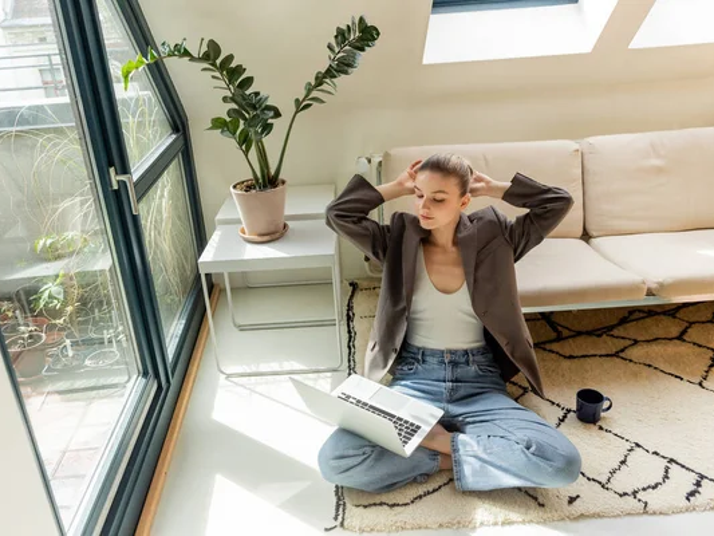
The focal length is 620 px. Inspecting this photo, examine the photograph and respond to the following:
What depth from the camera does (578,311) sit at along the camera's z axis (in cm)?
270

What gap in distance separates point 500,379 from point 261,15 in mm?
1548

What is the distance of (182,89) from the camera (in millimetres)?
2568

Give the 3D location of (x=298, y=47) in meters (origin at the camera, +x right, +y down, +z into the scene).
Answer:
(-0.23, -0.86, 2.43)

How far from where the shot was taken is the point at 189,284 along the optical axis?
9.07ft

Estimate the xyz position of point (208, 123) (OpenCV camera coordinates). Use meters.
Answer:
(-0.66, -0.64, 2.75)

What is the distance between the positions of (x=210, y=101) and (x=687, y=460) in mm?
2198

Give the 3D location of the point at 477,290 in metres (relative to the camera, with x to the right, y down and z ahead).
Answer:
(0.36, 0.07, 1.88)

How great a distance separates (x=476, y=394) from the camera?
6.29ft

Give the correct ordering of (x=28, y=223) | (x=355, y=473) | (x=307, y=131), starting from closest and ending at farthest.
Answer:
1. (x=28, y=223)
2. (x=355, y=473)
3. (x=307, y=131)

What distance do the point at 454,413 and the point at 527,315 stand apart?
0.96 meters

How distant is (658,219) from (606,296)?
0.65 meters

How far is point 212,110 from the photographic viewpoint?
270 centimetres

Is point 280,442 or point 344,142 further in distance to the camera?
point 344,142

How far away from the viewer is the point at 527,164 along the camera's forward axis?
2.55 m

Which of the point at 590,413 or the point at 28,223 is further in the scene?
the point at 590,413

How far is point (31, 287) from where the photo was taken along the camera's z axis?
1348mm

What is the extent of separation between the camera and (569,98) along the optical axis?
278cm

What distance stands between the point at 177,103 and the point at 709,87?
235 cm

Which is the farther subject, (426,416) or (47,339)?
(426,416)

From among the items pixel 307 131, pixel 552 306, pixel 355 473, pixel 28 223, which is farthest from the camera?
pixel 307 131

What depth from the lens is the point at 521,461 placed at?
1.70 m

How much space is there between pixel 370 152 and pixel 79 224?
1491 millimetres
